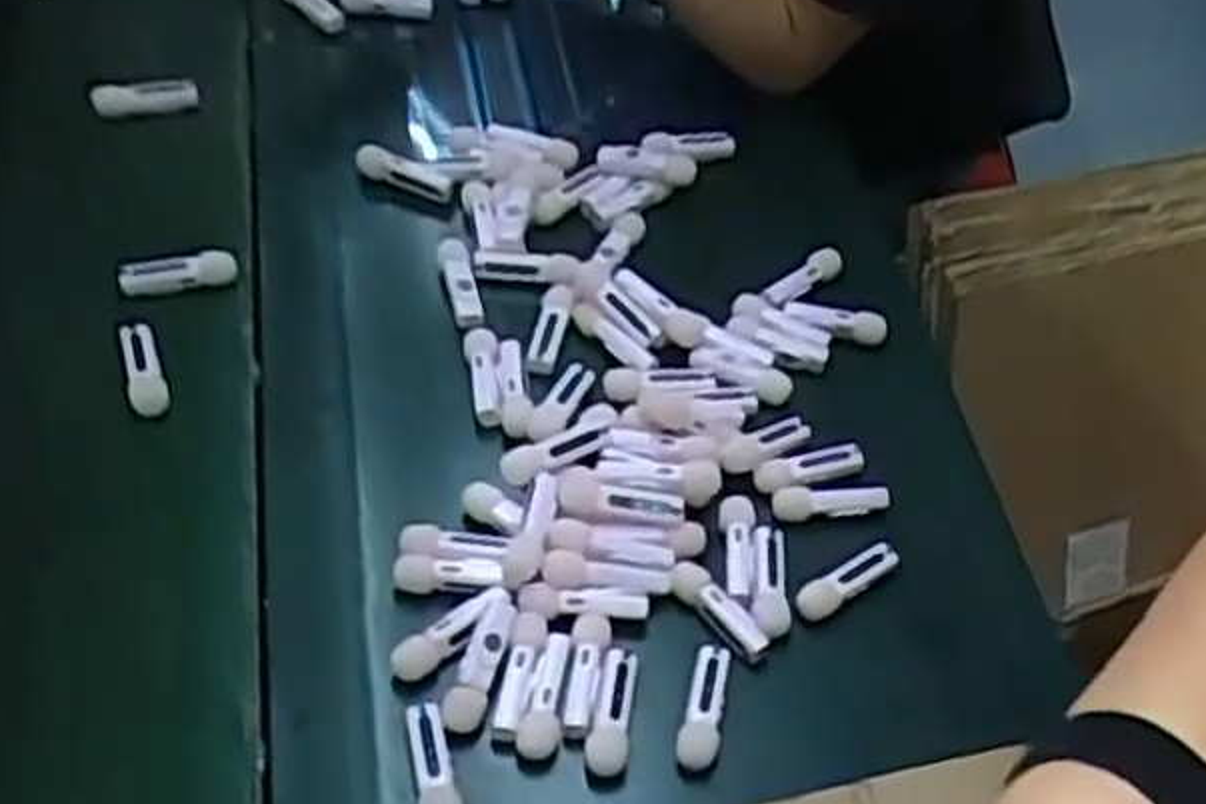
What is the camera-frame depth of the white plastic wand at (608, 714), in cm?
63.0
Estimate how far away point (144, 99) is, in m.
0.88
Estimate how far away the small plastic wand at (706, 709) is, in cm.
63.8
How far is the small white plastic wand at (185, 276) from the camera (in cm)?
78.2
